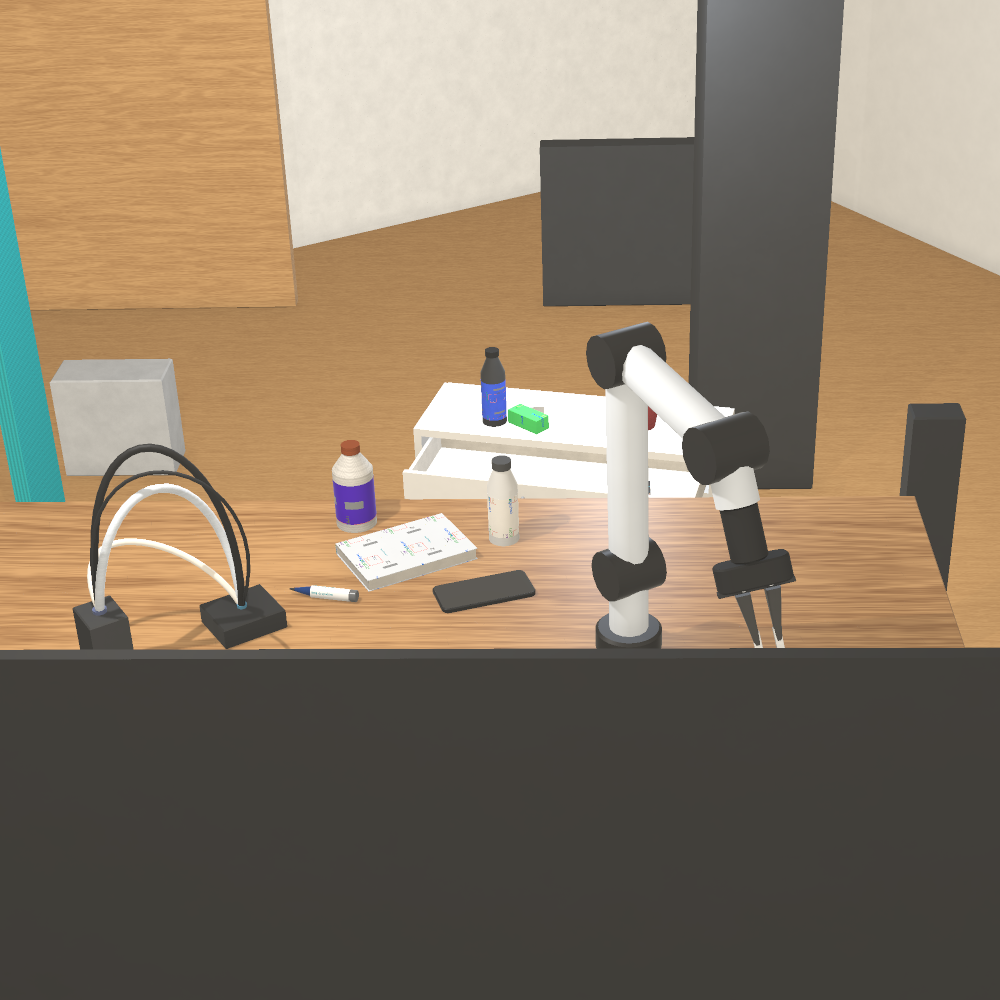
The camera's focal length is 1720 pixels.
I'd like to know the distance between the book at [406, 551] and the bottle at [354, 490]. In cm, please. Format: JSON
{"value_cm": 14}
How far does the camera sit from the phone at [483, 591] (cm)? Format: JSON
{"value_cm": 257}
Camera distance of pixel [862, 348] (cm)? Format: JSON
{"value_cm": 505}
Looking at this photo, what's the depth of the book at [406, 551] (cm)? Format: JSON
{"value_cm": 266}
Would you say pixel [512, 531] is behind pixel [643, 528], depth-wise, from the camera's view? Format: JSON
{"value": true}
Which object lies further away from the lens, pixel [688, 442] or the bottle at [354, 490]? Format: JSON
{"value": "bottle at [354, 490]"}
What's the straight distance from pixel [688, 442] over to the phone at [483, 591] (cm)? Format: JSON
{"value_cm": 60}
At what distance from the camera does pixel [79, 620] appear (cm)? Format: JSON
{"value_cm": 238}
